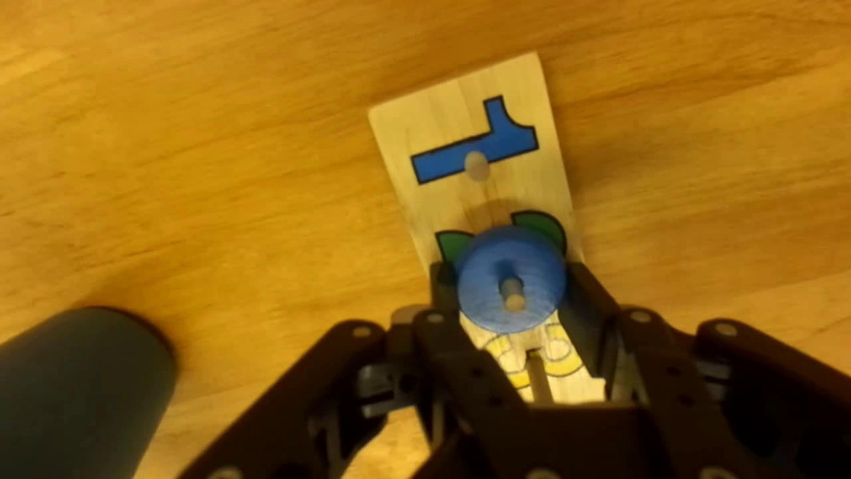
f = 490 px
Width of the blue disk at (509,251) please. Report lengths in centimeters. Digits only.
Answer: 3.4
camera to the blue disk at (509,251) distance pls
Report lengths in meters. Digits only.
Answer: 0.150
